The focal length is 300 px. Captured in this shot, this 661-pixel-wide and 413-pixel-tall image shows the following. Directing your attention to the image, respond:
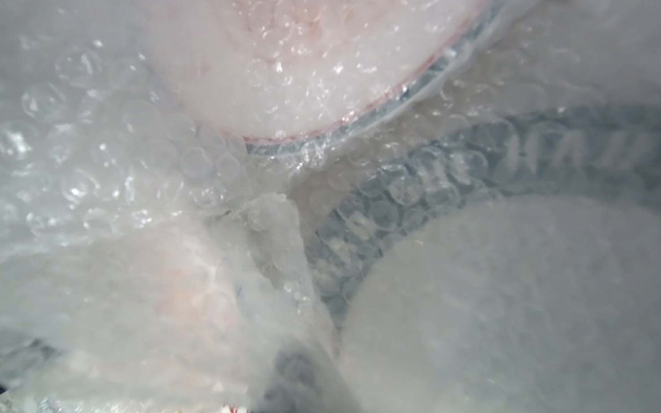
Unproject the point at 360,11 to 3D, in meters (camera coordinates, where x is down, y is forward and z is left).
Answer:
(-0.060, 0.100, -0.009)

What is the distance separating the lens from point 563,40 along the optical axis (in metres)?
0.095

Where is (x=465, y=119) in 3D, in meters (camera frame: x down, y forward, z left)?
(-0.026, 0.103, -0.043)

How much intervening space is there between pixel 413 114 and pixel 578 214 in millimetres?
57

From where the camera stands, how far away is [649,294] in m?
0.099

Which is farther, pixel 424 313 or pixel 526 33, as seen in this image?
pixel 424 313

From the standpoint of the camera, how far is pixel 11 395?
22.3cm

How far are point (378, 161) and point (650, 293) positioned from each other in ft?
0.276

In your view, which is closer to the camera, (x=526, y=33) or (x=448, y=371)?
(x=526, y=33)

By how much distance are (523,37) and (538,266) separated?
6.6cm

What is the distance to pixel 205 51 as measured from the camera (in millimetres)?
106

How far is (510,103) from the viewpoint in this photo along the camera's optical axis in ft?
0.328

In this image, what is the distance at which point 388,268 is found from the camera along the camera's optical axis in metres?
0.121

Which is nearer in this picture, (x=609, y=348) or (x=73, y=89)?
(x=73, y=89)

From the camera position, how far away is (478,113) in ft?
0.334

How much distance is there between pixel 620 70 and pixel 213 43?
0.416 feet

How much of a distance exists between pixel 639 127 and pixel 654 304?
0.047 metres

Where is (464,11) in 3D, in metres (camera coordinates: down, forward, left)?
(-0.053, 0.092, -0.038)

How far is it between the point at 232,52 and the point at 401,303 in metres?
0.109

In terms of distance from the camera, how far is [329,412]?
0.355 feet

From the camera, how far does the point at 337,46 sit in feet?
0.341
